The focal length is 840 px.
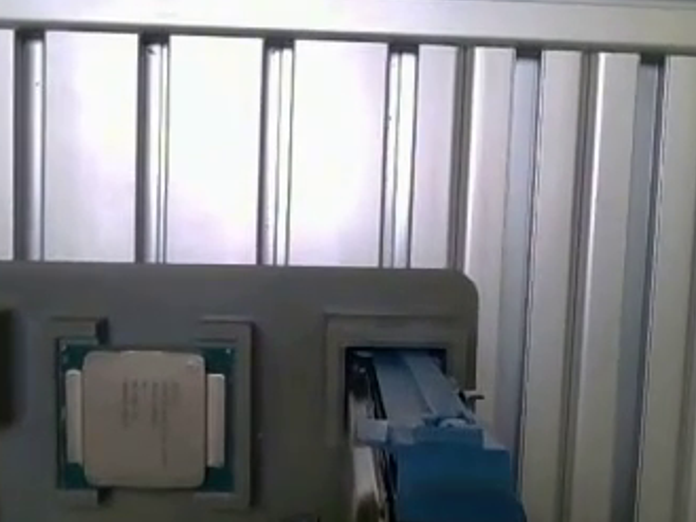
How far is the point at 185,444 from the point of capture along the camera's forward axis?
0.823ft

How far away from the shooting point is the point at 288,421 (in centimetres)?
26.4

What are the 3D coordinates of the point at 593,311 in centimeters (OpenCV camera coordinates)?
(8.0, 1.7, 27.3)

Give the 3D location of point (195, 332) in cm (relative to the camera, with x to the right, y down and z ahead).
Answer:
(-4.7, 2.3, 25.9)

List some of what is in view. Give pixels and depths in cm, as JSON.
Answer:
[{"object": "chip", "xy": [147, 417], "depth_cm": 25.0}]

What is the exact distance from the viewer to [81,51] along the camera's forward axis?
26.7cm

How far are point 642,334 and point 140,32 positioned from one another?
189 millimetres

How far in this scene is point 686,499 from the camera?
0.28 metres

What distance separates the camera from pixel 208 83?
268 mm

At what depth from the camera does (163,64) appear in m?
0.27

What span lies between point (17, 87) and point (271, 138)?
0.08 meters

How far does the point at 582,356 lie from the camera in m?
0.27

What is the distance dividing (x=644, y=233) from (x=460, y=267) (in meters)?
0.06

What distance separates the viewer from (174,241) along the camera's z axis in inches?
10.58

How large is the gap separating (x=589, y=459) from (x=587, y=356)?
0.114ft
